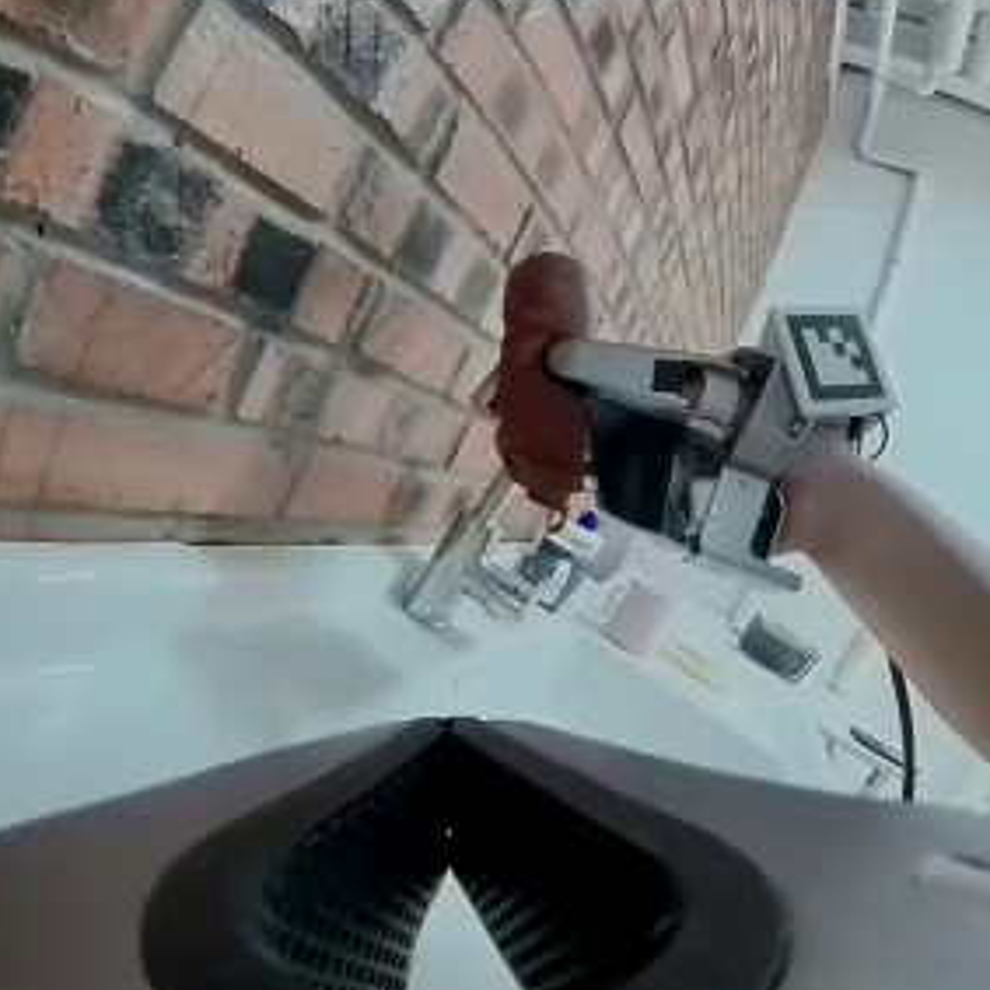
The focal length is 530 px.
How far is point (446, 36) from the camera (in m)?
0.257
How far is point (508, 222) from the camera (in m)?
0.391
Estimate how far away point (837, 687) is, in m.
1.162
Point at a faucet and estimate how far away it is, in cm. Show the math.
Pixel: (456, 571)
Edges: (445, 537), (531, 598)
Size in pixels = sqrt((531 - 445)**2 + (598 - 537)**2) = 105 px
Actual size ~ 9.5 cm
Depth = focal length * actual size / size in pixels = 530 * 9.5 / 105 = 48.0 cm
